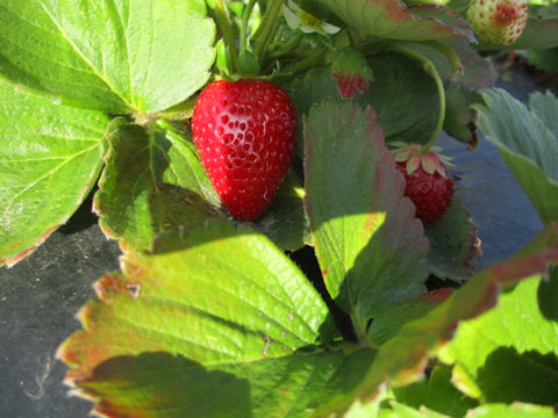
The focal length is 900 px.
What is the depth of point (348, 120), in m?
0.25
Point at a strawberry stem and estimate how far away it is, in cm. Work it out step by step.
Position in the image: (438, 85)
Edge pixels: (417, 52), (437, 138)
Size in pixels = √((437 - 417)² + (138 - 52)²) = 88 px
Real size ≈ 2.9 cm
Distance from the camera = focal length × real size / size in pixels = 900 × 2.9 / 88 = 29.7 cm
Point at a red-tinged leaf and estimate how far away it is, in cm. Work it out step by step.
Position in the image: (200, 302)
Edge pixels: (79, 318), (312, 288)
Size in pixels = √((312 - 79)² + (318 - 288)²) = 235 px
Real size ≈ 5.8 cm
Distance from the camera = focal length × real size / size in pixels = 900 × 5.8 / 235 = 22.2 cm
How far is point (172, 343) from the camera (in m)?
0.22
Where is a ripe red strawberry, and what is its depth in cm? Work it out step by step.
Position in the image: (244, 142)
Edge pixels: (241, 80), (250, 220)
Size in pixels = √((250 - 241)² + (220 - 80)²) = 140 px
Real size ≈ 4.2 cm
Distance from the camera = focal length × real size / size in pixels = 900 × 4.2 / 140 = 27.0 cm
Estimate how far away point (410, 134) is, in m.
0.31
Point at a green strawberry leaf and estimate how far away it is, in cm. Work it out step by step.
Position in the image: (360, 214)
Edge pixels: (333, 102), (384, 307)
Size in pixels = √((384 - 333)² + (307 - 102)²) = 211 px
Real size ≈ 5.7 cm
Distance from the camera = focal length × real size / size in pixels = 900 × 5.7 / 211 = 24.3 cm
